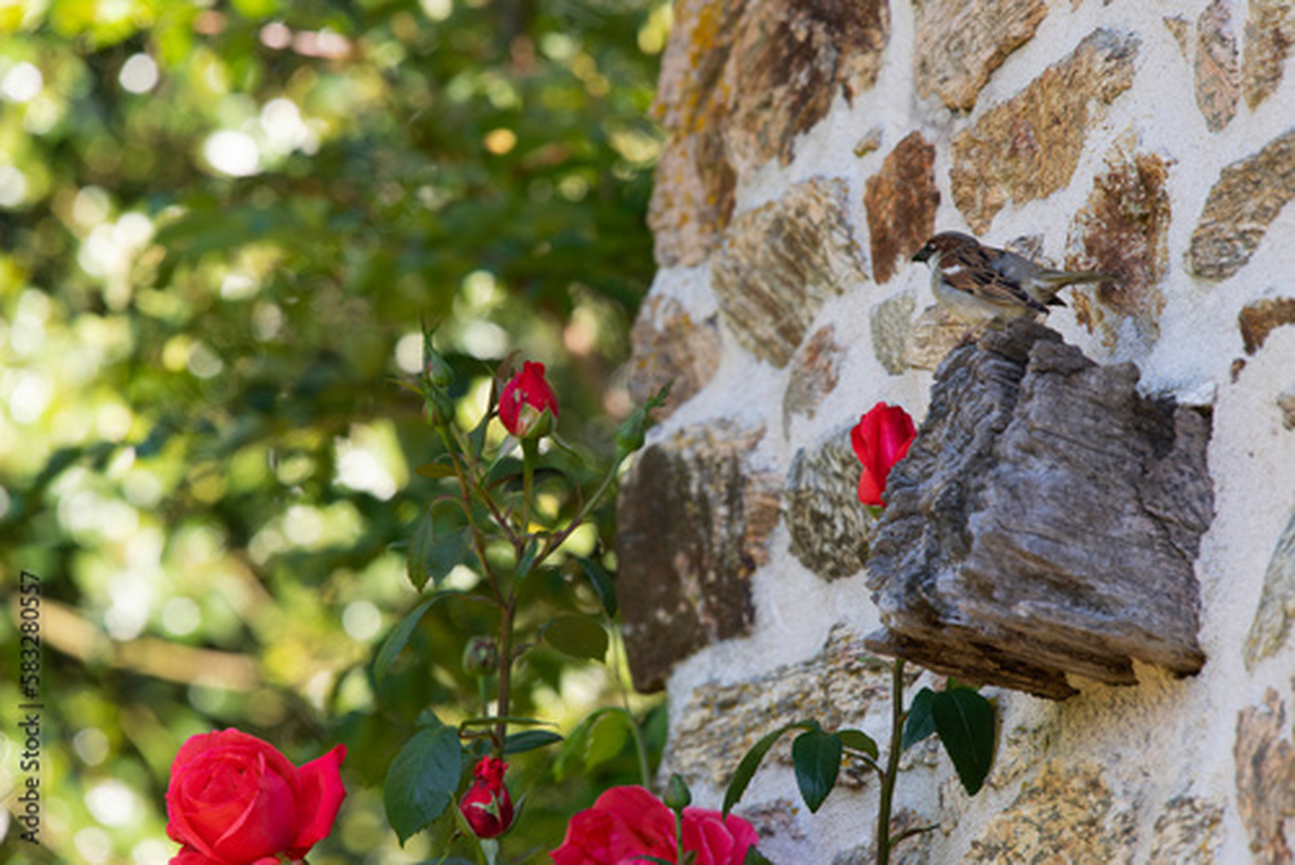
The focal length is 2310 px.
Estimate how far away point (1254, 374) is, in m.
1.24
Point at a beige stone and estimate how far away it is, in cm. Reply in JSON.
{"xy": [692, 545], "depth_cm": 175.8}
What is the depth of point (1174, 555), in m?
1.24
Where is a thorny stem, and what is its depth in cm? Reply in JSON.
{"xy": [467, 503], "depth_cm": 150.0}
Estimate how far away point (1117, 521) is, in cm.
124.0
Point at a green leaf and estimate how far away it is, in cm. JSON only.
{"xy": [423, 780], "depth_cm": 145.6}
